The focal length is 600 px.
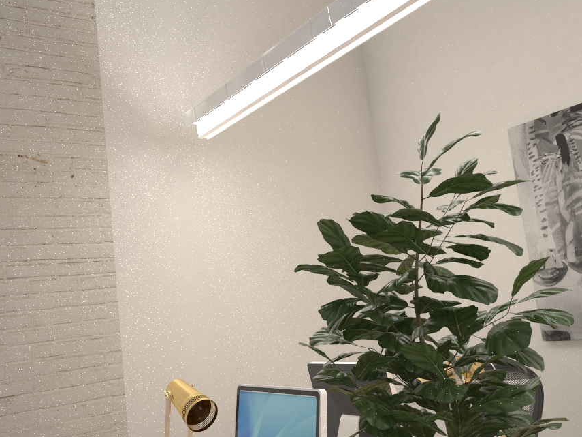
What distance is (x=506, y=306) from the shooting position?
1.10 m

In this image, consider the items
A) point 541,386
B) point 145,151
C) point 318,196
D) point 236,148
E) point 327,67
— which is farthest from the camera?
point 327,67

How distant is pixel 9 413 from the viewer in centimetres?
267

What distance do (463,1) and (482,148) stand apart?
92 cm

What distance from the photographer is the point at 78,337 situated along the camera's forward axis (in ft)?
9.52

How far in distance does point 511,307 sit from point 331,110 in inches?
68.2

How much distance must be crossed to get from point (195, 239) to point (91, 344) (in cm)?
80

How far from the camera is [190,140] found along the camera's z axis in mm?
3475

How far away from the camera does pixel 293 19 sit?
412 centimetres

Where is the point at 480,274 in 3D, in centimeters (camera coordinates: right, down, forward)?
(114, 34, 364)

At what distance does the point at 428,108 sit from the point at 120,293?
2263mm

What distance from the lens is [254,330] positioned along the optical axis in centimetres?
349

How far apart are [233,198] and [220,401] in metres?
1.15

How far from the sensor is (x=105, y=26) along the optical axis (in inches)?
130

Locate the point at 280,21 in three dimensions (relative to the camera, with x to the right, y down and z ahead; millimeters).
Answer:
(-73, -1310, 4046)

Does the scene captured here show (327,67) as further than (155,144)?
Yes

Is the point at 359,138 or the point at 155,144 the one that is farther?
the point at 359,138

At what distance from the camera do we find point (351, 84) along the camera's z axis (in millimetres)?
4332

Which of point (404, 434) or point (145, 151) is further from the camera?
point (145, 151)

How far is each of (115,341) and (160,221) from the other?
0.68m

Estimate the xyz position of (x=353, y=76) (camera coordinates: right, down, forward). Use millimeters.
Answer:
(448, -1015, 4357)

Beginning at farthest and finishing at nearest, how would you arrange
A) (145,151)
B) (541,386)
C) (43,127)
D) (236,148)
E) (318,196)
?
(318,196)
(236,148)
(145,151)
(43,127)
(541,386)

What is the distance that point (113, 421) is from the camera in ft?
9.59
